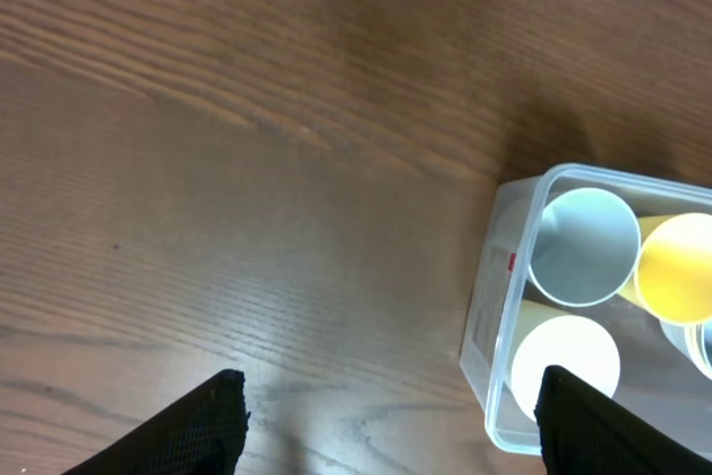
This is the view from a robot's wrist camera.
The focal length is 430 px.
The white cup located at column 559, row 338, left or right of the fingertips, and how much? Reply in plain English.
=> Probably 4.5 inches right.
Robot, how far forward along the gripper's axis is the white cup located at column 559, row 338 from your fingertips? Reply in plain English.
=> Still 5.8 inches.
